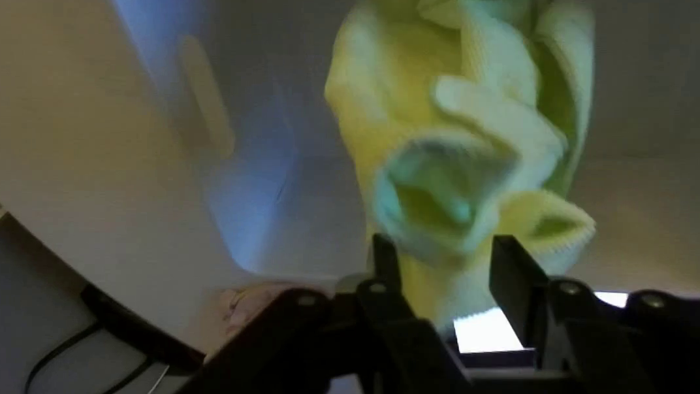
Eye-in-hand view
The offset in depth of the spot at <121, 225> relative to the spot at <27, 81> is 145 millimeters.
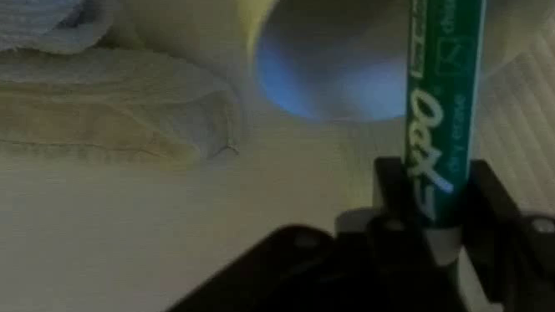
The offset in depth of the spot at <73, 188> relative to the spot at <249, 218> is -106 millimeters.
